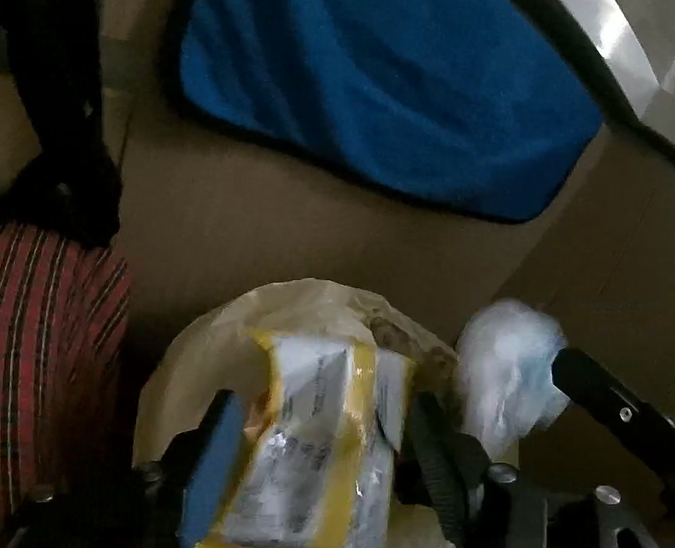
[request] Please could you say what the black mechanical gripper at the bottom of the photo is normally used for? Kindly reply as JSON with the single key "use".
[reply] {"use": "grasping and holding objects"}
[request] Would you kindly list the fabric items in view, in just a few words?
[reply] Blue cloth, red plaid fabric
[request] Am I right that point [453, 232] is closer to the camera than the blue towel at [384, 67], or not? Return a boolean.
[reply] False
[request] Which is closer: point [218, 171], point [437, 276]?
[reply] Point [218, 171]
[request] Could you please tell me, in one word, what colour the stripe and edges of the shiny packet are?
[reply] Yellow
